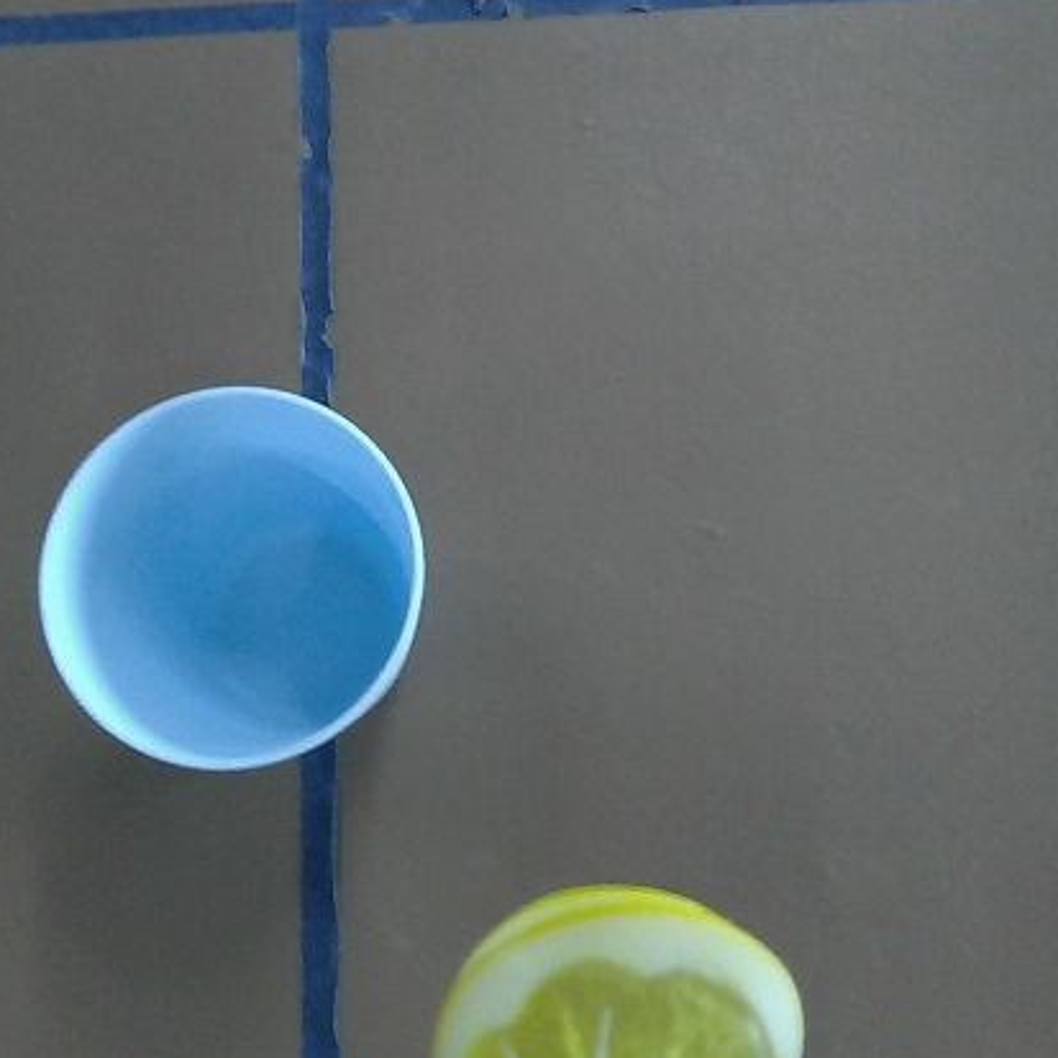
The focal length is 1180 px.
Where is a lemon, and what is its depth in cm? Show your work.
Position in the image: (618, 1005)
Edge pixels: (444, 1006), (800, 1006)
Size in the image = 800 - 444 = 356 px
Actual size ≈ 4.2 cm
Distance = focal length * actual size / size in the image = 1180 * 4.2 / 356 = 13.9 cm
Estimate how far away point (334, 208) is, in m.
0.345
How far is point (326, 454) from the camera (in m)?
0.284
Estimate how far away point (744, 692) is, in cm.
31.2
